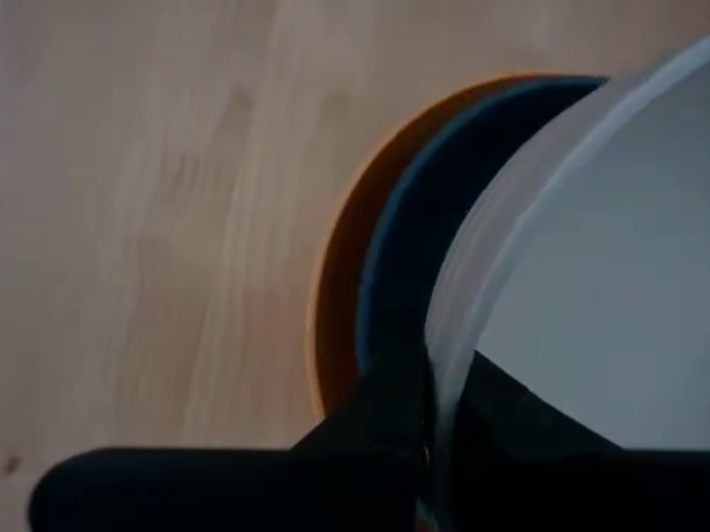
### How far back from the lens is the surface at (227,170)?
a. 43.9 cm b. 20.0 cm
b

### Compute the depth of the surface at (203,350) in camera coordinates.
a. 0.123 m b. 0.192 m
b

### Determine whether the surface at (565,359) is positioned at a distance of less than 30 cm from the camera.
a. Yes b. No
a

